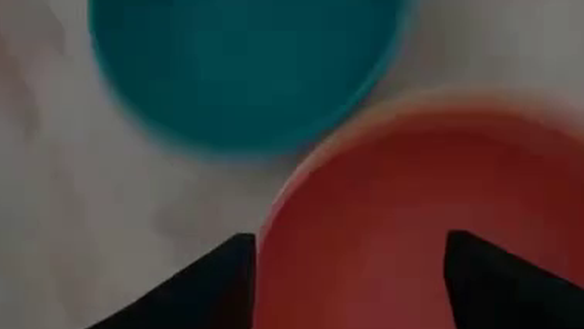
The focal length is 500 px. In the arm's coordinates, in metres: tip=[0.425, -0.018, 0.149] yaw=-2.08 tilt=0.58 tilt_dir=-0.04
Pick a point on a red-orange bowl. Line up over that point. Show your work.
Red-orange bowl: pixel (397, 254)
Where the gripper would land: (404, 242)
Offset right in the image: about -0.004 m
Offset up in the image: about -0.006 m
Image right, in the arm's axes = (cos(yaw), sin(yaw)) = (cos(-2.08), sin(-2.08)) = (-0.487, -0.873)
Image up, in the arm's axes = (-sin(yaw), cos(yaw)) = (0.873, -0.487)
Move = offset right * image right + offset up * image up = -0.004 * (-0.487, -0.873) + (-0.006) * (0.873, -0.487) = (-0.003, 0.006) m
New position = tip + move = (0.425, -0.018) + (-0.003, 0.006) = (0.422, -0.012) m
Length of the move = sqrt((-0.003)^2 + 0.006^2) = 0.007 m
Lined up already (within 0.02 m)? 0.007 < 0.02, so yes
